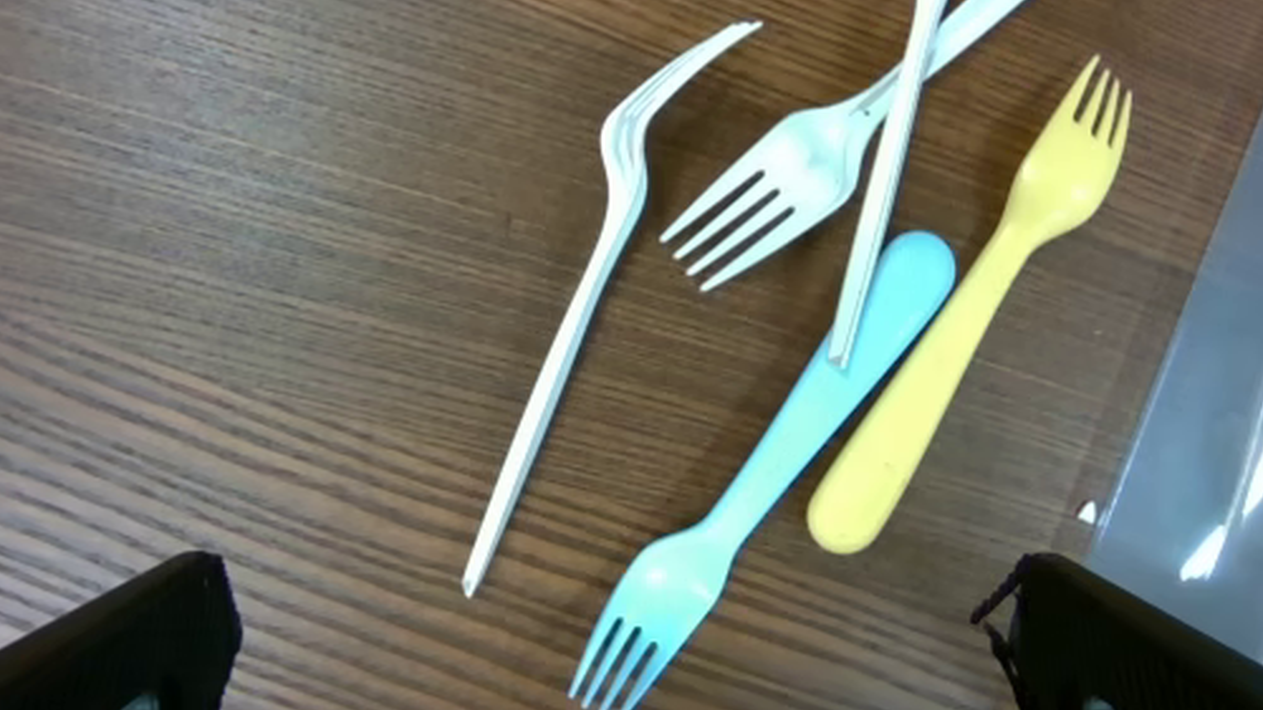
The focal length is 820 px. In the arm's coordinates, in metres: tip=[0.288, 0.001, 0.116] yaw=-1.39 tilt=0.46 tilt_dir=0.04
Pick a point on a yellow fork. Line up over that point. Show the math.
Yellow fork: pixel (971, 327)
Where the gripper would land: (590, 423)
Gap right in the picture ≈ 0.107 m
Gap up in the picture ≈ 0.027 m
Picture right, in the arm's axes = (cos(yaw), sin(yaw)) = (cos(-1.39), sin(-1.39)) = (0.180, -0.984)
Picture up, in the arm's axes = (-sin(yaw), cos(yaw)) = (0.984, 0.180)
Move = gap right * picture right + gap up * picture up = 0.107 * (0.180, -0.984) + 0.027 * (0.984, 0.180) = (0.046, -0.100) m
New position = tip + move = (0.288, 0.001) + (0.046, -0.100) = (0.334, -0.099) m
Distance to move = sqrt(0.046^2 + (-0.100)^2) = 0.110 m
Lined up before the move (within 0.02 m)? 0.110 >= 0.02, so no
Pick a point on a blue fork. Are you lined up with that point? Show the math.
Blue fork: pixel (791, 453)
Where the gripper would land: (590, 423)
Gap right in the picture ≈ 0.054 m
Gap up in the picture ≈ -0.008 m
Picture right, in the arm's axes = (cos(yaw), sin(yaw)) = (cos(-1.39), sin(-1.39)) = (0.180, -0.984)
Picture up, in the arm's axes = (-sin(yaw), cos(yaw)) = (0.984, 0.180)
Move = gap right * picture right + gap up * picture up = 0.054 * (0.180, -0.984) + (-0.008) * (0.984, 0.180) = (0.002, -0.055) m
New position = tip + move = (0.288, 0.001) + (0.002, -0.055) = (0.290, -0.054) m
Distance to move = sqrt(0.002^2 + (-0.055)^2) = 0.055 m
Lined up (within 0.02 m)? 0.055 >= 0.02, so no
